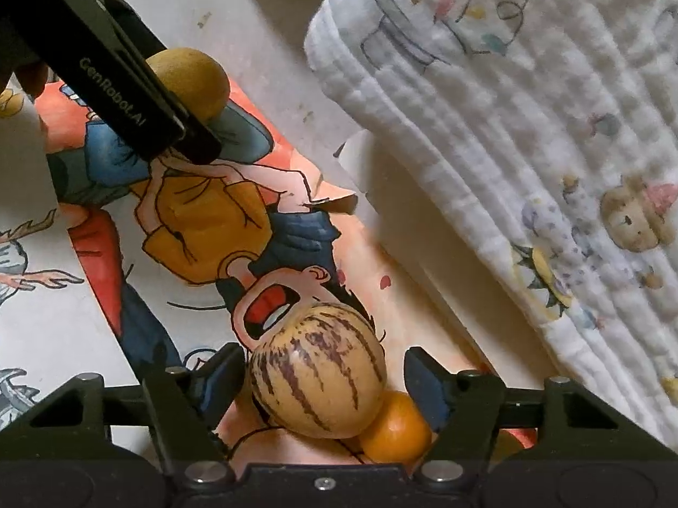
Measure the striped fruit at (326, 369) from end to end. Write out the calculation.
Real span: about 4.9 cm
Opposite edges: (280, 422), (368, 324)
Apparent span = sqrt((368 - 280)^2 + (422 - 324)^2) = 132 px
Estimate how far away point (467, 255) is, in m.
0.173
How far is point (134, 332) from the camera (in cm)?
14.7
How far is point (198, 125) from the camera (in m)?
0.177
